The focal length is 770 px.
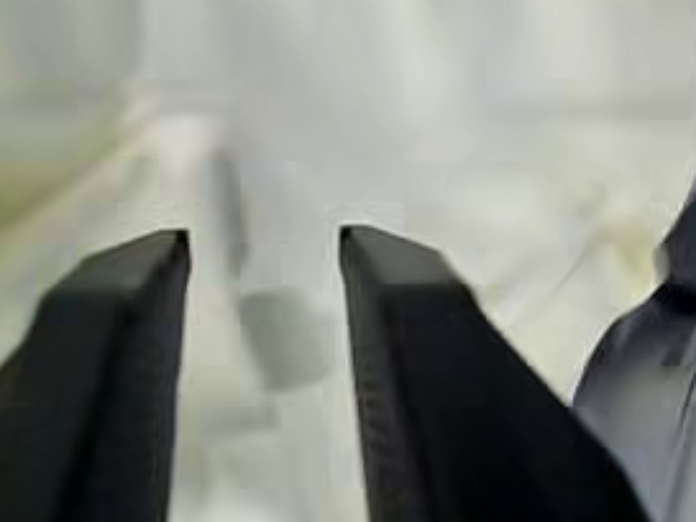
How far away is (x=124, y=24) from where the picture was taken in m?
0.142

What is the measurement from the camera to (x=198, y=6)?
15.3 centimetres

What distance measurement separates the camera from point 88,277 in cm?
8.0

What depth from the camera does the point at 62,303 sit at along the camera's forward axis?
0.243 feet

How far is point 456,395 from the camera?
0.066 m

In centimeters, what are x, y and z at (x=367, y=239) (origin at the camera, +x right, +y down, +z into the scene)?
(0.2, -0.3, 9.1)

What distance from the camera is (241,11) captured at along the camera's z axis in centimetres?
15.9

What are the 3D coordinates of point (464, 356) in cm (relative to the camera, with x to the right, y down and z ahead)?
(1.0, 0.9, 7.0)

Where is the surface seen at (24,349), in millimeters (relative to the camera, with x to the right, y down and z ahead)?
(-29, 8, 69)

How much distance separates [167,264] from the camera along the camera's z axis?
0.284 feet

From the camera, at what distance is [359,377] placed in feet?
0.287

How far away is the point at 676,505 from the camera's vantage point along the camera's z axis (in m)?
0.220
